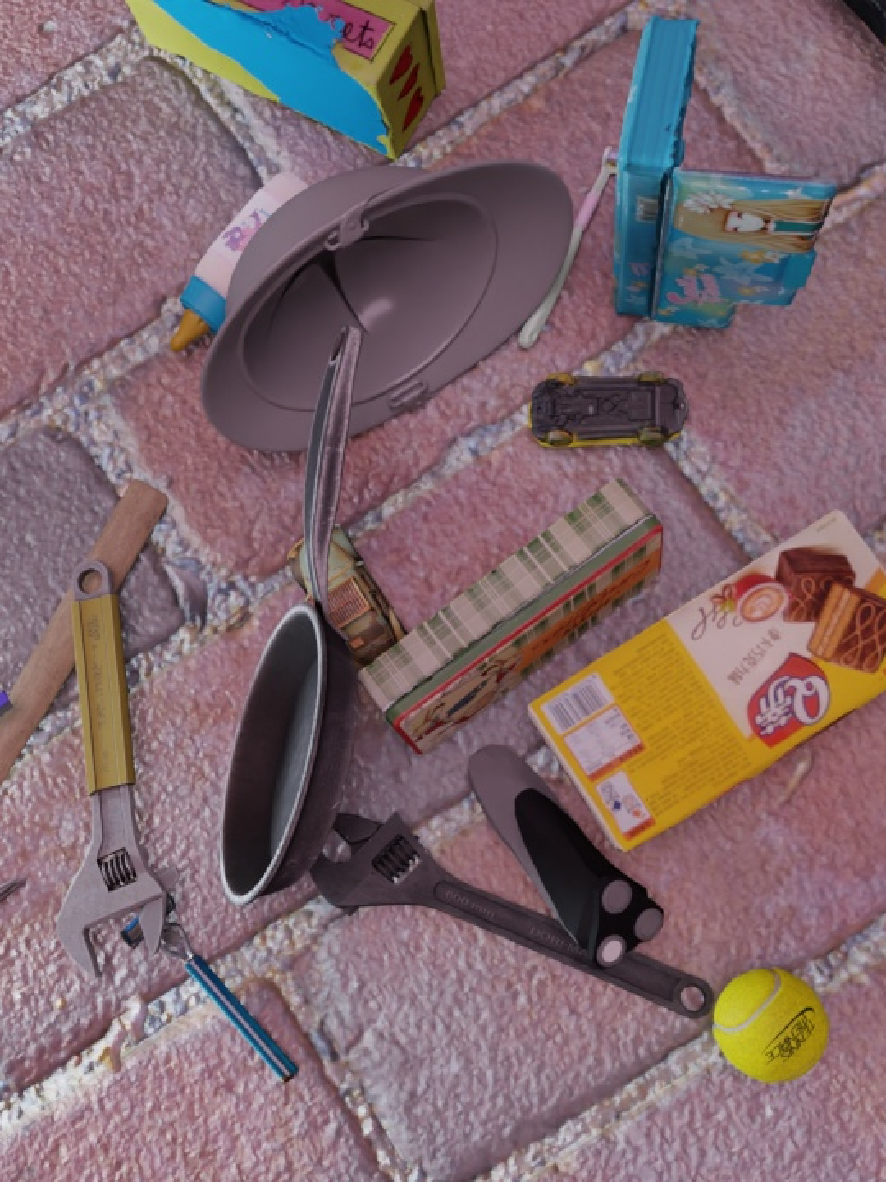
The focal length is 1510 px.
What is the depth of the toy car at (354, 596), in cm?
99.3
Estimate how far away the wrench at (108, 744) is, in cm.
98.9
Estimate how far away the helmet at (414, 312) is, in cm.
98.9
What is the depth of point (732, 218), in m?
0.865
